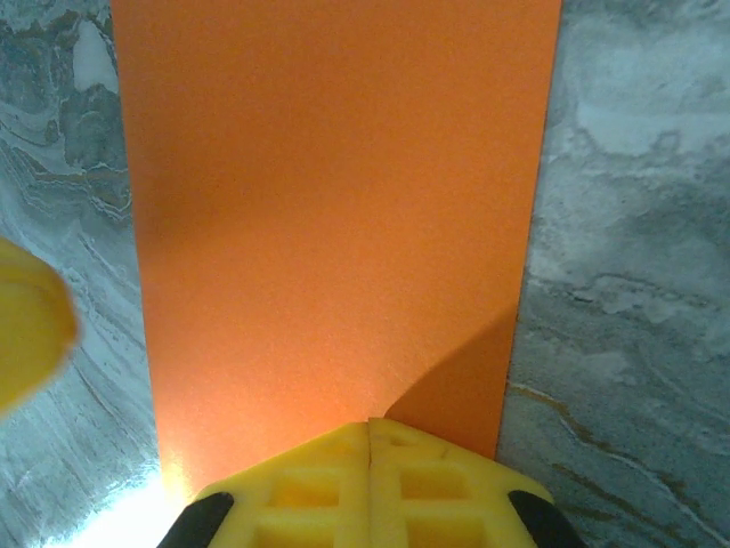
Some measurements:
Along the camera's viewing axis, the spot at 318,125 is 8.4 centimeters out.
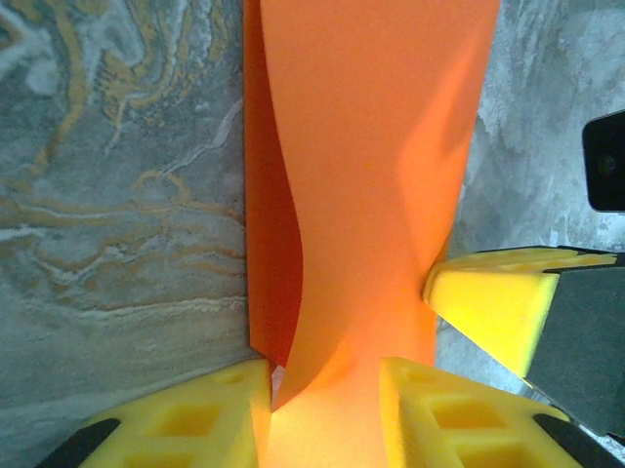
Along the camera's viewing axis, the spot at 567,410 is 12.3 centimeters out.
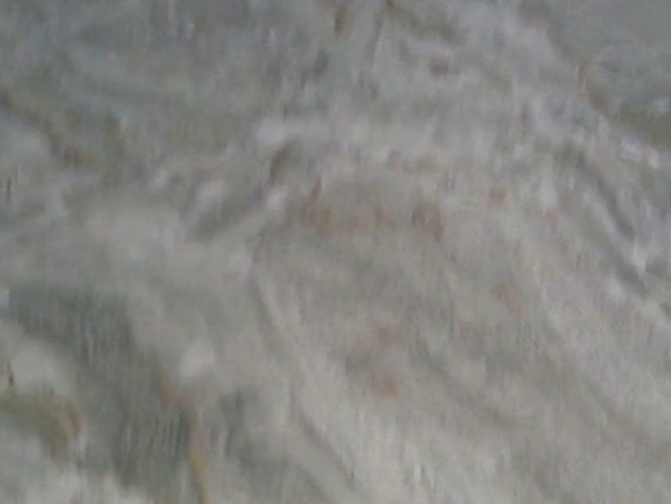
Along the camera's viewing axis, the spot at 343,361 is 24.9 centimeters out.
